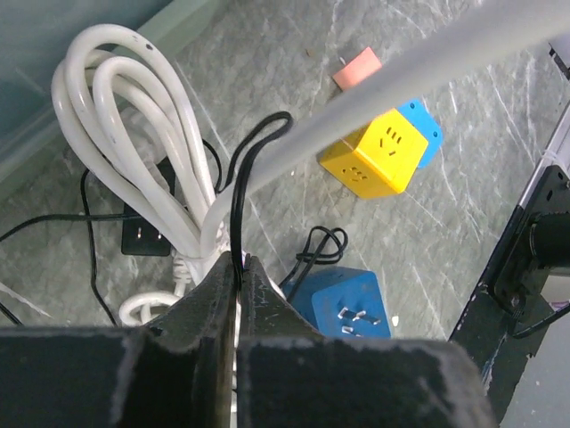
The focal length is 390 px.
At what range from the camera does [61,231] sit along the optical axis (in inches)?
10.51

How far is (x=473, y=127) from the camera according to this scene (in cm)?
46.2

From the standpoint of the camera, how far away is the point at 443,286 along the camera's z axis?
0.426 m

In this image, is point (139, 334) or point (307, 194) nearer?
point (139, 334)

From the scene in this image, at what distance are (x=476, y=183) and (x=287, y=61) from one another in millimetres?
264

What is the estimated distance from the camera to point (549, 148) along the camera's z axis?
522mm

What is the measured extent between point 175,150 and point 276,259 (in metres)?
0.200

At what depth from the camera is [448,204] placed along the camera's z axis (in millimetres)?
436

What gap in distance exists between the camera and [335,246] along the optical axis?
14.51 inches

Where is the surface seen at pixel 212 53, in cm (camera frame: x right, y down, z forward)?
(-6.3, -13.7, 32.7)

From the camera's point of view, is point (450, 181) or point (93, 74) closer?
point (93, 74)

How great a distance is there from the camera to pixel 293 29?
0.364 m

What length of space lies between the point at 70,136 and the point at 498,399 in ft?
1.647

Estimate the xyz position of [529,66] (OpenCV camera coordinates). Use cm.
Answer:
(31.5, -19.0, 51.6)

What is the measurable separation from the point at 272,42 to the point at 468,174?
10.54 inches

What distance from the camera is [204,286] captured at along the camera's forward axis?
0.344ft

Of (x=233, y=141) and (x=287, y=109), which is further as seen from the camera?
(x=287, y=109)

